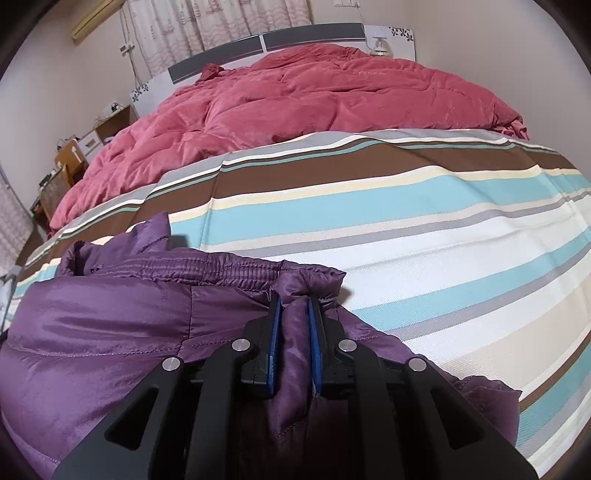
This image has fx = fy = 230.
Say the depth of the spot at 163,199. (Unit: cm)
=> 24.7 centimetres.
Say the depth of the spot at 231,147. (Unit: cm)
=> 37.6 centimetres.
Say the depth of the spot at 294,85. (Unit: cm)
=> 52.9 centimetres.
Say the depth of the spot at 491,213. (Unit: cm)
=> 14.6 centimetres.
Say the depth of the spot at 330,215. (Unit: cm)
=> 17.5 centimetres.
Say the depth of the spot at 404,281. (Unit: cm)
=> 12.9 centimetres.
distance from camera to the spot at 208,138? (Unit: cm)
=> 40.4 centimetres.
